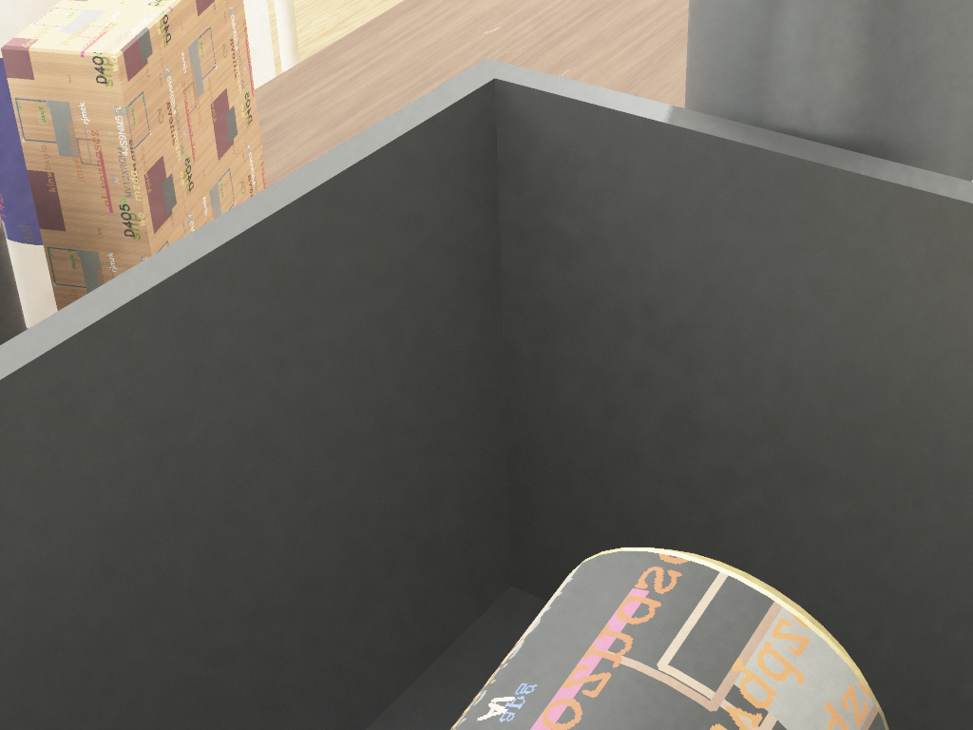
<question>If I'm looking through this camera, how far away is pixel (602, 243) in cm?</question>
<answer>Around 39.9 cm</answer>
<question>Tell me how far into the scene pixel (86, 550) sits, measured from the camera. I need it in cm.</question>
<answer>Around 32.4 cm</answer>
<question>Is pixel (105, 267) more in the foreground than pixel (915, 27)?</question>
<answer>No</answer>
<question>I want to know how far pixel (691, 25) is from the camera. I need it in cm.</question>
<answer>Around 38.4 cm</answer>
